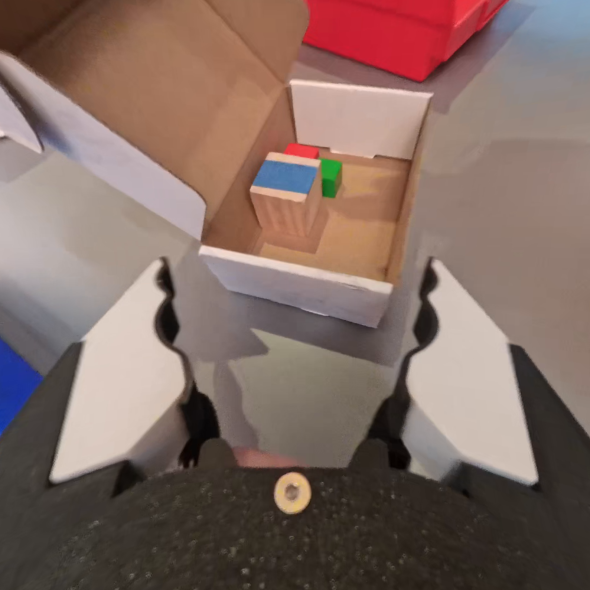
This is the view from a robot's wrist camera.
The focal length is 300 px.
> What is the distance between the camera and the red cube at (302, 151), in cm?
22.3 cm
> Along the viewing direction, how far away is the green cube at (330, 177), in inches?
8.6 in
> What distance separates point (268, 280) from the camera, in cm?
17.1 cm
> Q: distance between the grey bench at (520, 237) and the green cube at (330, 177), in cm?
14.0 cm
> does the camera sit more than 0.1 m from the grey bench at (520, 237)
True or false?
True
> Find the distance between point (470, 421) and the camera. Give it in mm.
65 mm
